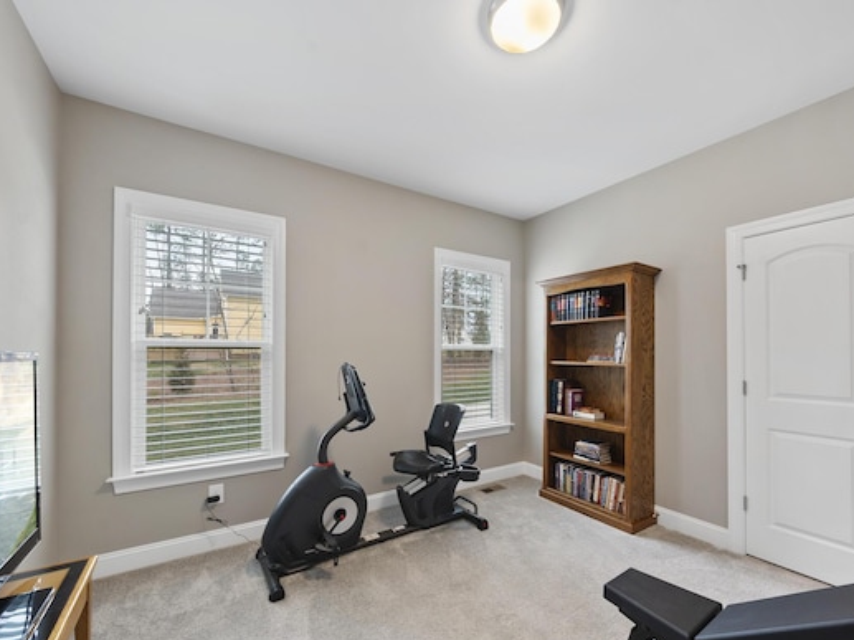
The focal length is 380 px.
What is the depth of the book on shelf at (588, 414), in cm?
320.5
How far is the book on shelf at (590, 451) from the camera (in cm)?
314.8
